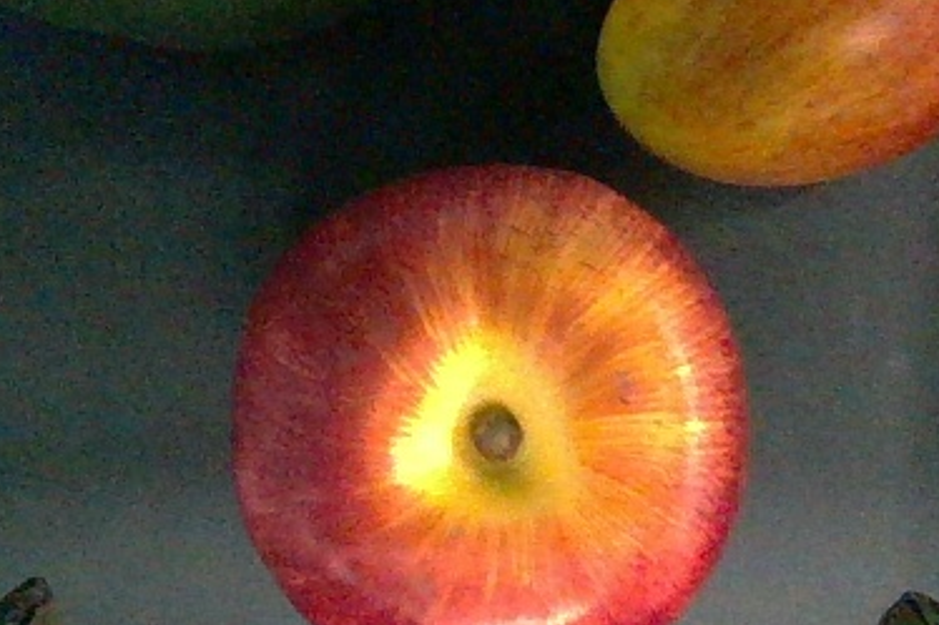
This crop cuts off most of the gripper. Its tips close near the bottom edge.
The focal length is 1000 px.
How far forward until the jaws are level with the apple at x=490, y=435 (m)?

0.037 m

